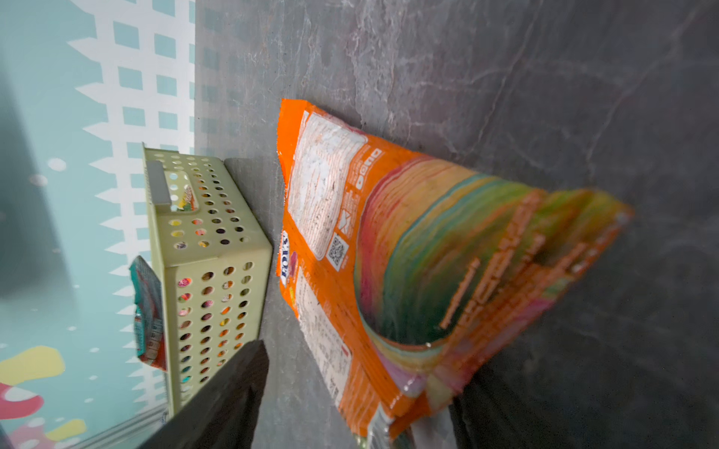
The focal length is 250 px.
Q: The basket at (211, 247) stays put; to reach it, must the orange candy bag at (428, 253) move farther from the camera or closer to it?
A: farther
Q: To avoid the orange candy bag at (428, 253), does the gripper go right or left?
A: left
Q: Please say whether the orange candy bag at (428, 253) appears left or right of the basket at (211, 247) in the photo.
A: right
Q: If the goal is to widen the gap to the orange candy bag at (428, 253), should the gripper travel up or down in the image?
A: down
